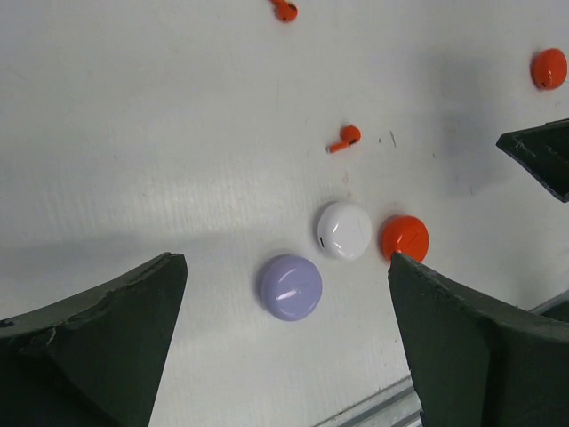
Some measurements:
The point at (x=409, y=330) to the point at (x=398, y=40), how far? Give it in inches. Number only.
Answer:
11.6
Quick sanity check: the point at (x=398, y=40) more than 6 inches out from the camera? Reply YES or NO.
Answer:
YES
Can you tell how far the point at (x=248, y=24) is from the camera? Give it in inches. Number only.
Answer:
10.0
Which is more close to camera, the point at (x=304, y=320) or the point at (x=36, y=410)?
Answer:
point at (x=36, y=410)
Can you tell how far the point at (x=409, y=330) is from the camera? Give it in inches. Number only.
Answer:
4.8
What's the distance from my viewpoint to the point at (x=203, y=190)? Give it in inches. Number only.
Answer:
9.5
